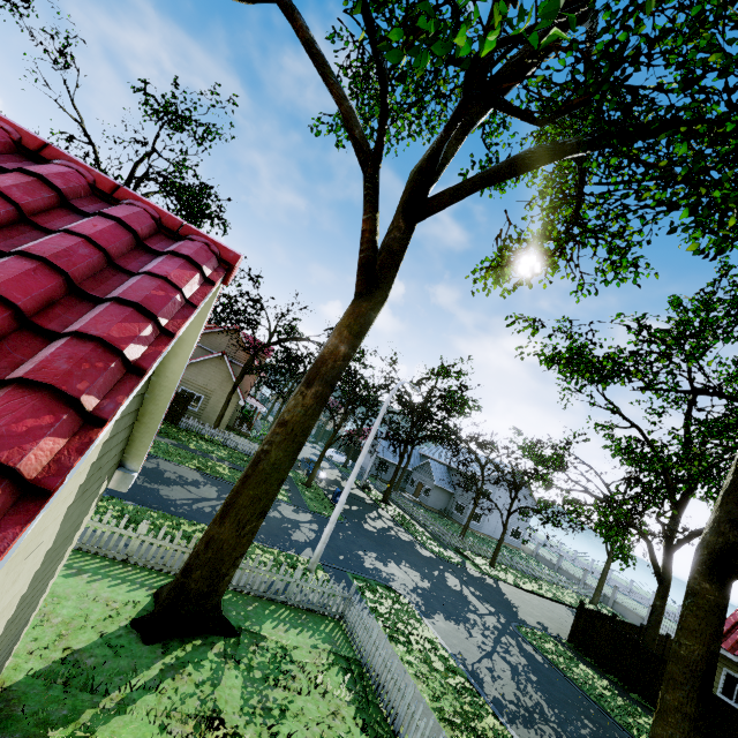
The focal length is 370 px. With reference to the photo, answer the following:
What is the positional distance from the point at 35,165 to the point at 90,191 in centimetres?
39

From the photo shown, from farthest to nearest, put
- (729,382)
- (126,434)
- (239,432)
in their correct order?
1. (239,432)
2. (729,382)
3. (126,434)

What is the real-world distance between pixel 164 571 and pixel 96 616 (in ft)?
8.72

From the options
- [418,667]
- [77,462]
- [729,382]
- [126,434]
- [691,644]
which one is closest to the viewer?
[77,462]

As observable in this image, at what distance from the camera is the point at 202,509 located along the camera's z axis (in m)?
15.6

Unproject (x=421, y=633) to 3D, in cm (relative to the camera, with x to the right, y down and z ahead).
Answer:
(194, 977, 1362)

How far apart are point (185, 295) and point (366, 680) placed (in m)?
10.9

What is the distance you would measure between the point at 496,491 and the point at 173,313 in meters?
49.3

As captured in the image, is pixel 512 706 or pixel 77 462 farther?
pixel 512 706

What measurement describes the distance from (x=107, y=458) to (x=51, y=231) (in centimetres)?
312

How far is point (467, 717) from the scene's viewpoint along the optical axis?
32.7 feet

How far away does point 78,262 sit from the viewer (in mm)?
2447

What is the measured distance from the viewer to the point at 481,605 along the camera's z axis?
20.0 metres

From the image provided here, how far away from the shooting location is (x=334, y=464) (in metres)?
50.7

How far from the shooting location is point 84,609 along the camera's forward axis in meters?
7.49

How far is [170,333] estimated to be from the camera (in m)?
2.59

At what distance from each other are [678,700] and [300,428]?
8.84 m

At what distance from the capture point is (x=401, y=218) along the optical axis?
10562 mm

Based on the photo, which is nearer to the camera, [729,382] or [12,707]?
[12,707]

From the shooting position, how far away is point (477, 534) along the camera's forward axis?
4475 centimetres

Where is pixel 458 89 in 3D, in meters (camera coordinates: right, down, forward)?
(3.71, -11.61, 15.32)

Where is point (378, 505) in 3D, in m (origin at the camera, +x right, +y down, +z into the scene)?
(0.94, 13.05, 35.25)
